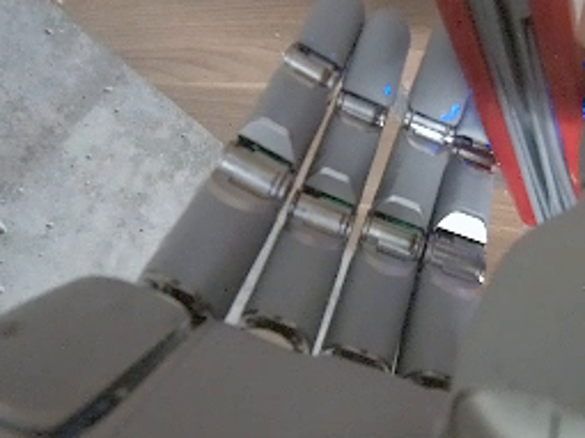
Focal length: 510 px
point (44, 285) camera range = 39.5 cm.
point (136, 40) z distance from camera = 35.7 cm.
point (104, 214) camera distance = 41.8 cm.
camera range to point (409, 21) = 22.2 cm.
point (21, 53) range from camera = 37.2 cm.
